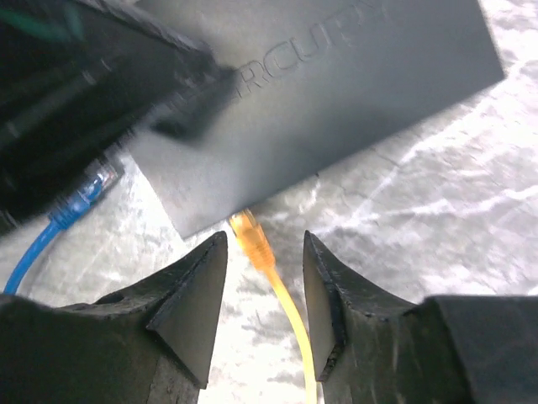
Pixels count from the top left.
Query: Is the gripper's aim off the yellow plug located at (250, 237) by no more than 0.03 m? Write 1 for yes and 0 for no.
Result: 1
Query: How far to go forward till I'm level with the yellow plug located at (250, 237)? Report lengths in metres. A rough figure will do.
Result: Ignoring sideways offset, the yellow plug located at (250, 237) is ahead of the fingertips along the gripper's pointing direction by 0.01 m.
